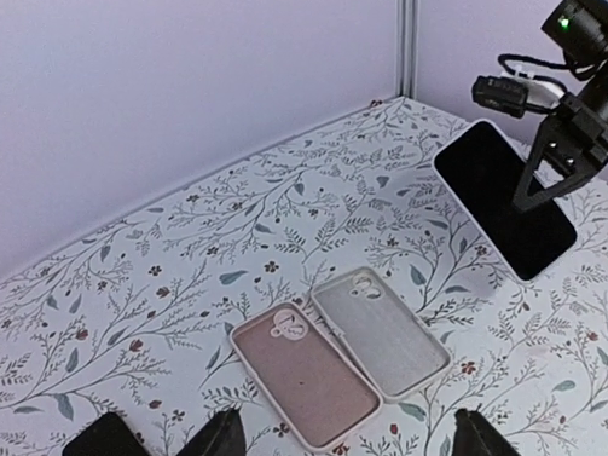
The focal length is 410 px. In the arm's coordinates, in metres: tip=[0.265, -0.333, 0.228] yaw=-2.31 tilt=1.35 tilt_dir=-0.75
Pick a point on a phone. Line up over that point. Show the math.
Phone: pixel (503, 196)
Going straight down, the gripper lands: below the picture
Error right in the picture ~ 0.143 m
Error up in the picture ~ 0.255 m
Picture right, in the arm's axes = (cos(yaw), sin(yaw)) = (cos(-2.31), sin(-2.31)) = (-0.674, -0.739)
Picture up, in the arm's axes = (-sin(yaw), cos(yaw)) = (0.739, -0.674)
Move = error right * picture right + error up * picture up = 0.143 * (-0.674, -0.739) + 0.255 * (0.739, -0.674) = (0.092, -0.278) m
New position = tip + move = (0.265, -0.333) + (0.092, -0.278) = (0.357, -0.611) m
Distance to move = sqrt(0.092**2 + (-0.278)**2) = 0.293 m
Lined up before the move (within 0.02 m)? 0.293 >= 0.02, so no
